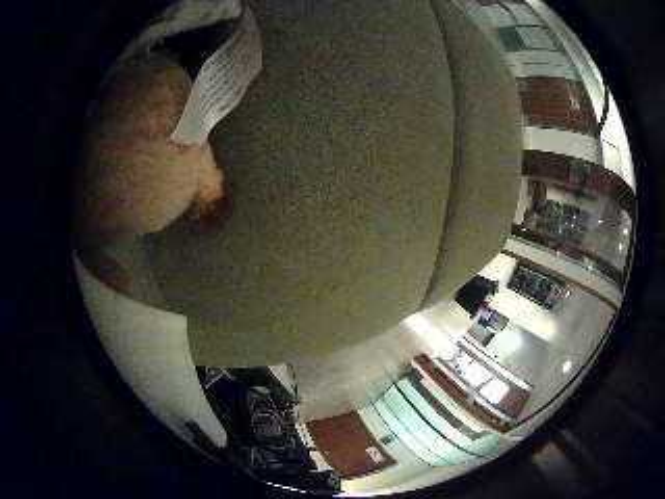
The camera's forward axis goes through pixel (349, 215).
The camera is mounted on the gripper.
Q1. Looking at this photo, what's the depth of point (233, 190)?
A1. About 3.2 in.

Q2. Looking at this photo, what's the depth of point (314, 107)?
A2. About 3.6 in.

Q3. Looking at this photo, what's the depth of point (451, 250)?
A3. About 8.5 in.

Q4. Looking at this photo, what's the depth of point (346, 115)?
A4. About 4.0 in.

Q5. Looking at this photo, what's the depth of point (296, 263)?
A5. About 4.5 in.

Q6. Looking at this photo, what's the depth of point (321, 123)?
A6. About 3.8 in.

